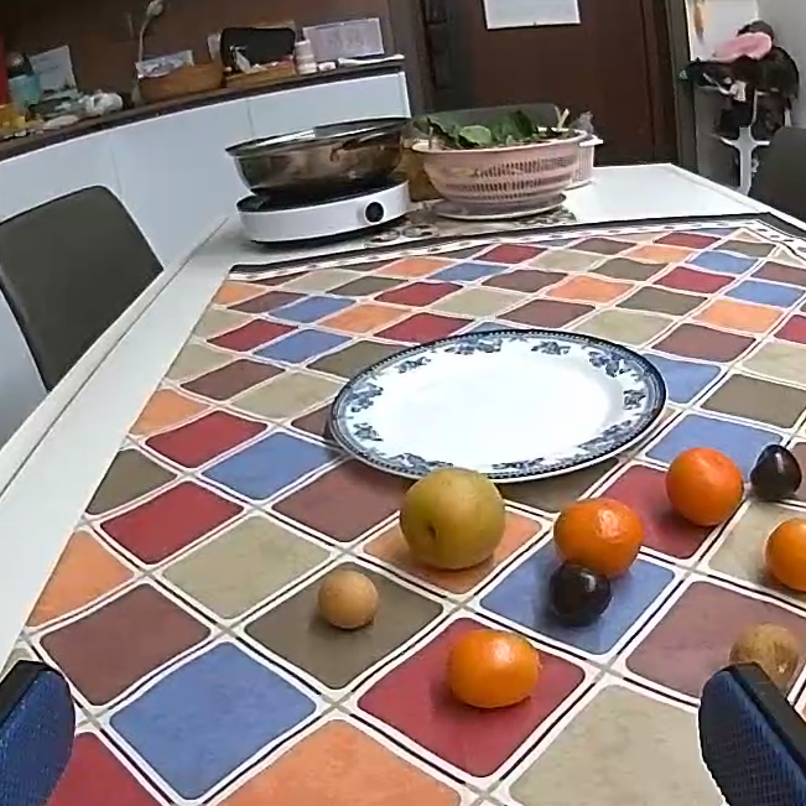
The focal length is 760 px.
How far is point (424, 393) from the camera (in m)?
0.532
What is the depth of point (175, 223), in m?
2.153
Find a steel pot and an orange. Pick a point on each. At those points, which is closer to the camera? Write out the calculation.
Steel pot: pixel (322, 161), depth: about 95.9 cm
Orange: pixel (494, 670), depth: about 27.2 cm
Comparison: 27.2 < 95.9
Closer: orange
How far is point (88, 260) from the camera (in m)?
1.066
